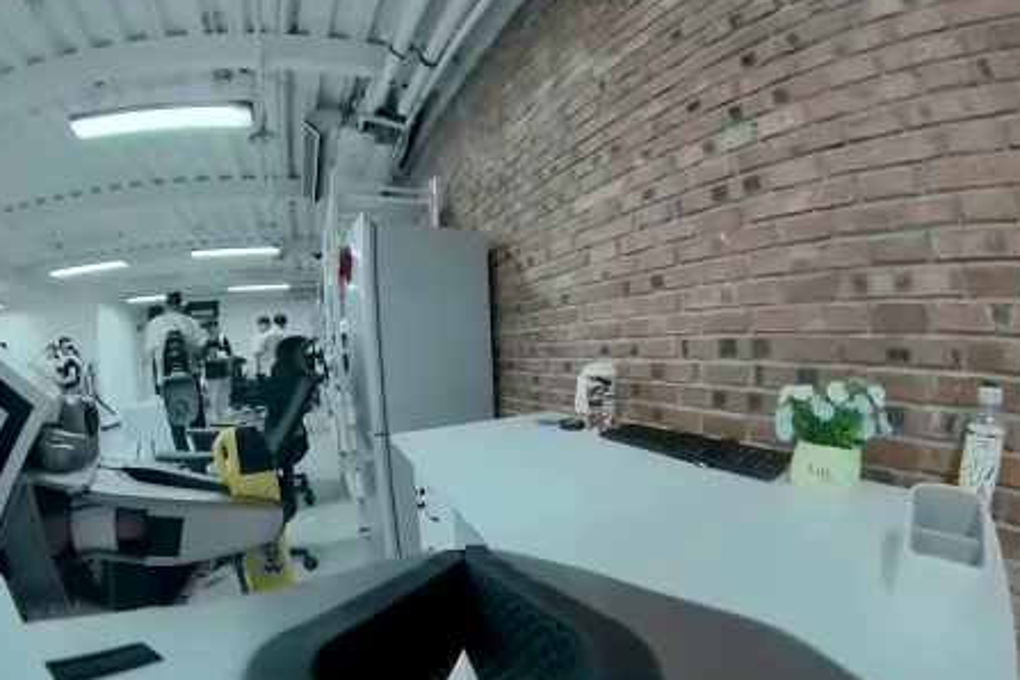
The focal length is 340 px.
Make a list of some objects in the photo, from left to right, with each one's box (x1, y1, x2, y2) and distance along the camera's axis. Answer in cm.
white cup: [575, 363, 618, 431]; 85.9 cm
black keyboard: [600, 424, 790, 481]; 49.0 cm

